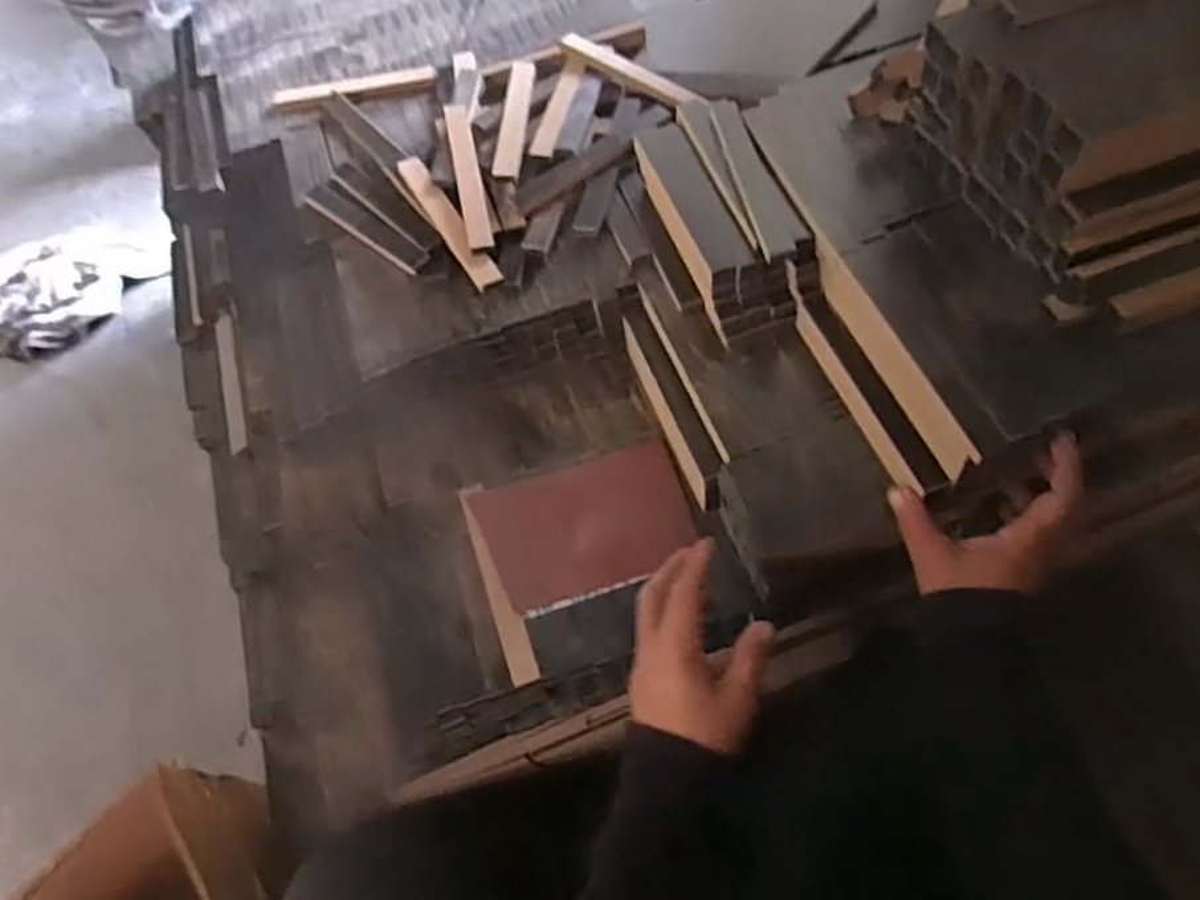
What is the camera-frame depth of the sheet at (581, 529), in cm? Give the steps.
Opposite edges: (490, 556), (685, 495)
Real size parallel to the image plane: about 16.3 cm
Size in pixels = sqrt((685 - 490)^2 + (556 - 495)^2) = 204 px
Focal length: about 780 px
Depth = focal length * real size / size in pixels = 780 * 16.3 / 204 = 62.3 cm
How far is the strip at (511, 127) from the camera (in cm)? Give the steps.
Opposite edges: (526, 60), (503, 179)
Real size parallel to the image plane: about 11.4 cm
Size in pixels = sqrt((526 - 503)^2 + (179 - 60)^2) = 121 px
Depth = focal length * real size / size in pixels = 780 * 11.4 / 121 = 73.5 cm
